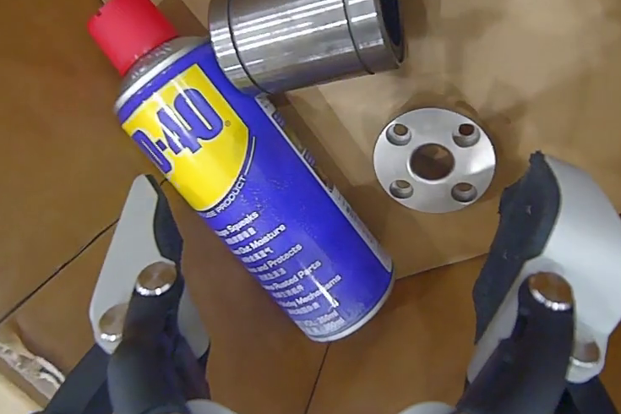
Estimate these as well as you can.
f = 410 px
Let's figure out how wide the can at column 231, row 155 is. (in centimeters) Around 5.8 cm, I'd say.
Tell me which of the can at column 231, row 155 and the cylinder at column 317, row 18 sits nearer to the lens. Closer: the cylinder
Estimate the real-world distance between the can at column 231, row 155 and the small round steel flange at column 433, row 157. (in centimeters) That's roughly 9.5 cm.
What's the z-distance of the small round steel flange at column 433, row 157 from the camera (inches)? Close to 7.7 in.
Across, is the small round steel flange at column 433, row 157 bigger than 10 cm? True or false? false
